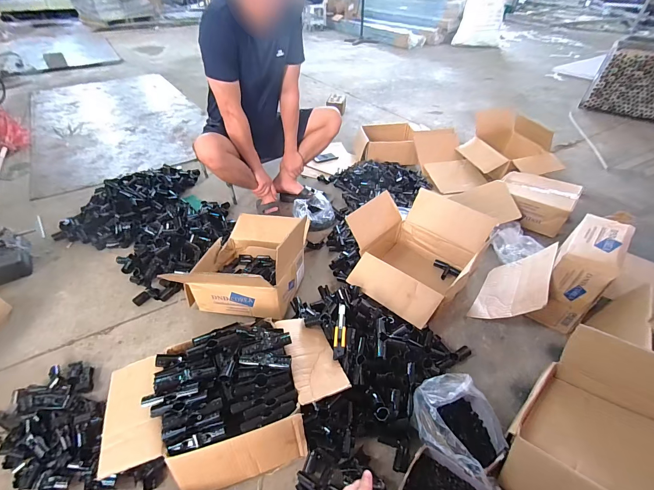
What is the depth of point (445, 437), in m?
0.70
